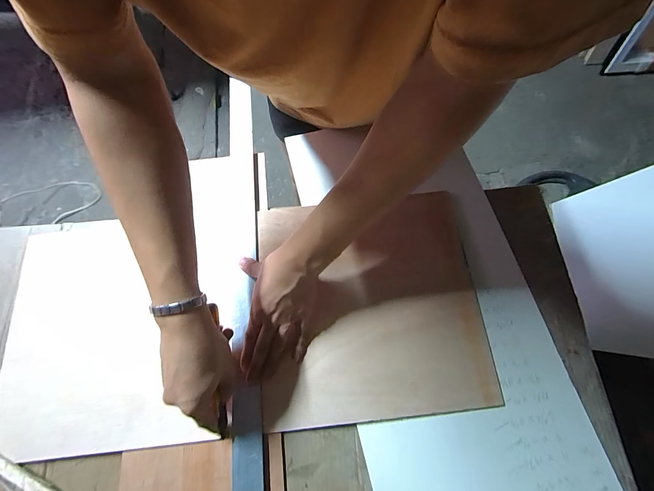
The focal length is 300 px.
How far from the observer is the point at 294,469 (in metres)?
0.368

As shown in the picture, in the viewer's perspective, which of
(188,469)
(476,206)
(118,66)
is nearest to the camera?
(118,66)

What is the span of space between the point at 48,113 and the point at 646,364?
2441 mm

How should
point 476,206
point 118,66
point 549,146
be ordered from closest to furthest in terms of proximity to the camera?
point 118,66 → point 476,206 → point 549,146

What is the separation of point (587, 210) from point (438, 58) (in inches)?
40.30

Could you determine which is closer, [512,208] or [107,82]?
[107,82]

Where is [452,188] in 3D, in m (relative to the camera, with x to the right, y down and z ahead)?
(0.201, -0.091, 0.473)

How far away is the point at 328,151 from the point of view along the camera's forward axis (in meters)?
0.591

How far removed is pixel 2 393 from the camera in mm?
397

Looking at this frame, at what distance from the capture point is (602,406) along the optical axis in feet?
1.256

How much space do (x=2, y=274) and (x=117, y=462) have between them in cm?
33.4

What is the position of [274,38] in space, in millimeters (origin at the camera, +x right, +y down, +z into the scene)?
(-43, -169, 242)

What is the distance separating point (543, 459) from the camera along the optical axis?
0.366 metres

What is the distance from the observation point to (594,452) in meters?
0.365

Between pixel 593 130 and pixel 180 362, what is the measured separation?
6.320ft

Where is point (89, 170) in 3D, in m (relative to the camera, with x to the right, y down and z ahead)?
(-1.114, -0.350, 1.387)

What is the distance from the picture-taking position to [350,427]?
384 mm

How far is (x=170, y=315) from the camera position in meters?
0.288

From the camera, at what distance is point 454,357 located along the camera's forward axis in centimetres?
39.4

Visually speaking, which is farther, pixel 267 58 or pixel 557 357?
pixel 557 357

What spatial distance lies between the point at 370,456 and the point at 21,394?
480 millimetres

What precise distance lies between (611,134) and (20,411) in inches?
84.15

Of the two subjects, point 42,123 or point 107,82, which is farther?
point 42,123
